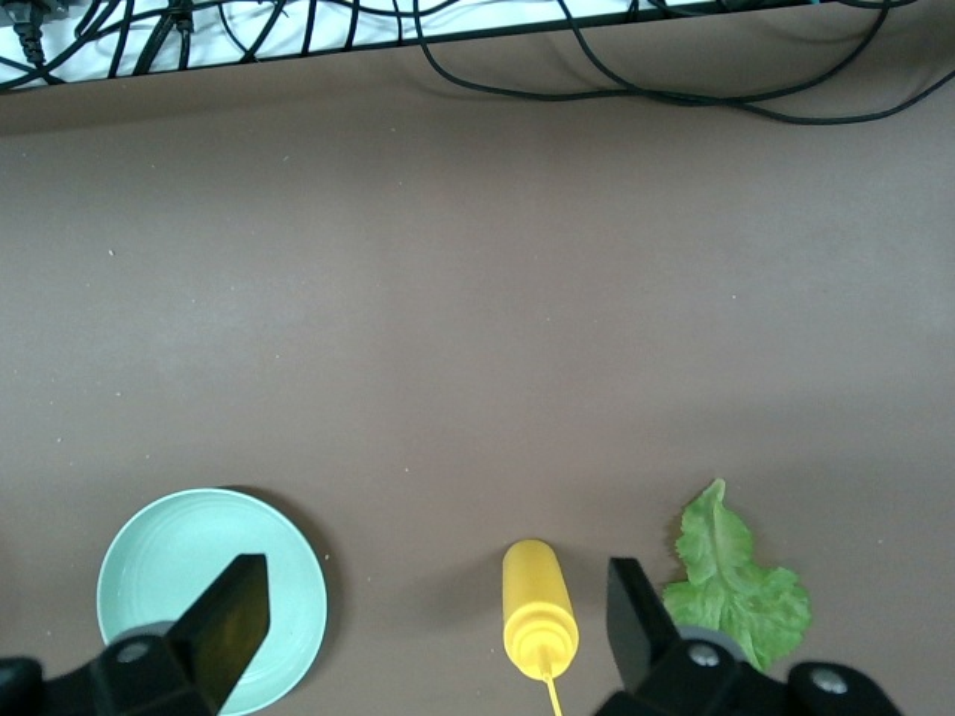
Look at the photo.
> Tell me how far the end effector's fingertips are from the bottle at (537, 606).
23.1 cm.
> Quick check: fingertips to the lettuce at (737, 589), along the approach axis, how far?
29.9 cm.
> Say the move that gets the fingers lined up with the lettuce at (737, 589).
Right by 23.0 cm, then down by 16.9 cm.
